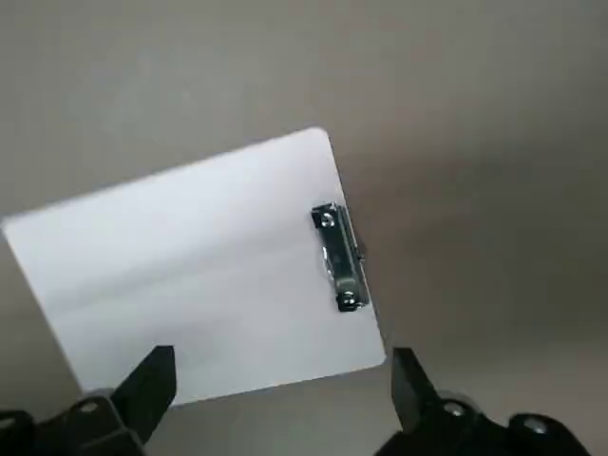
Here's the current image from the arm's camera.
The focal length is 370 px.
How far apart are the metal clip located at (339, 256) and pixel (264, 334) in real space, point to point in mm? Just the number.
106
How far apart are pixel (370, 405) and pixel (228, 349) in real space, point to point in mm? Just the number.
147
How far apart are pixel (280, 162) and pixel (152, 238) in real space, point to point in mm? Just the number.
133
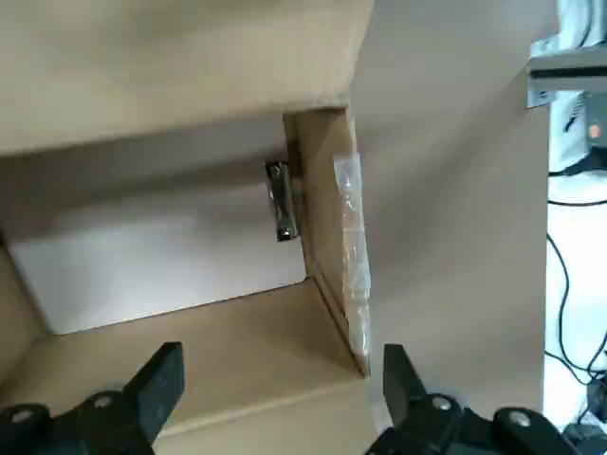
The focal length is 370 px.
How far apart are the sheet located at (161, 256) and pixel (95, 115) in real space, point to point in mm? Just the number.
251
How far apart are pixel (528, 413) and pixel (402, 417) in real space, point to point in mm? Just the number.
34
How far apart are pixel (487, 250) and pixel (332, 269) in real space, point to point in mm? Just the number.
313
